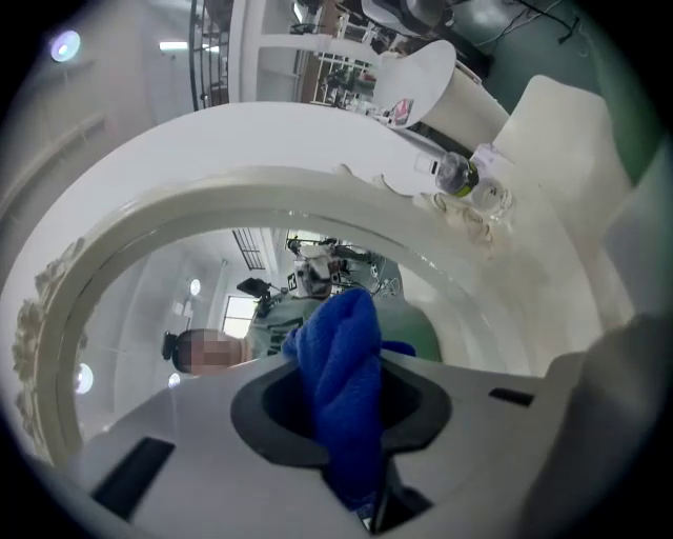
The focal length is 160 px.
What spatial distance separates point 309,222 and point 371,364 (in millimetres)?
163

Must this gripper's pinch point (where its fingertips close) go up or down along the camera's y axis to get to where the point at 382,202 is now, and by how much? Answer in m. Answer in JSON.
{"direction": "up", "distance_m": 0.129}

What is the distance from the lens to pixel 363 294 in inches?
3.74

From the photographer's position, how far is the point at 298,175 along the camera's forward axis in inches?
6.41

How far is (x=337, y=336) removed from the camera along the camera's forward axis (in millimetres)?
79

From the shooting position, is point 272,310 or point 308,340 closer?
point 308,340

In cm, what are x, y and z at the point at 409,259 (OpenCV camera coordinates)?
(9.5, -1.3, 19.3)

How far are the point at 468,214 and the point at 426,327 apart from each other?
0.409 meters

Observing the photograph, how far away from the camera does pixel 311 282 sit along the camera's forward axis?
482 millimetres

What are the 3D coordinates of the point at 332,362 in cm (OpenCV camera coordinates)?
(-0.1, 4.6, 7.2)

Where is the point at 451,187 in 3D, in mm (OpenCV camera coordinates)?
(169, -119, 187)

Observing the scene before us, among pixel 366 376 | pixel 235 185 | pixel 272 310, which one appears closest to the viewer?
pixel 366 376

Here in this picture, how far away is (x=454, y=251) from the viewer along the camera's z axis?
0.542ft

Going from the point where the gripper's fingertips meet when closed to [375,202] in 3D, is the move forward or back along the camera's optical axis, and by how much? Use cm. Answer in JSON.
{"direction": "forward", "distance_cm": 5.7}

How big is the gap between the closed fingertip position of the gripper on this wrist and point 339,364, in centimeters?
4.1

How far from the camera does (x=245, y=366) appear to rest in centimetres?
7.0

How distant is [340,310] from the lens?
87 mm

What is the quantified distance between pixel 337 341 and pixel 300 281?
0.432 metres

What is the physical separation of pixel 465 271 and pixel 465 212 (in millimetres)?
118

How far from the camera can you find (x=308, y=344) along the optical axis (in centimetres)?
8.1

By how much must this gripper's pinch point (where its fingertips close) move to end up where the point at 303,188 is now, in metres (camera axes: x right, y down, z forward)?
(-0.042, -0.140, 0.048)

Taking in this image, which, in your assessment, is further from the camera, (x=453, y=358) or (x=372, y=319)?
(x=453, y=358)

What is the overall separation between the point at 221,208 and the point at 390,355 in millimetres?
214

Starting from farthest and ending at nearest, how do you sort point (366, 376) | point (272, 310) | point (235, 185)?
point (272, 310) > point (235, 185) > point (366, 376)

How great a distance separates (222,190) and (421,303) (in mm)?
674

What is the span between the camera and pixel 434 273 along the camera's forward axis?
0.185 m

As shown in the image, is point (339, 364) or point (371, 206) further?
point (371, 206)
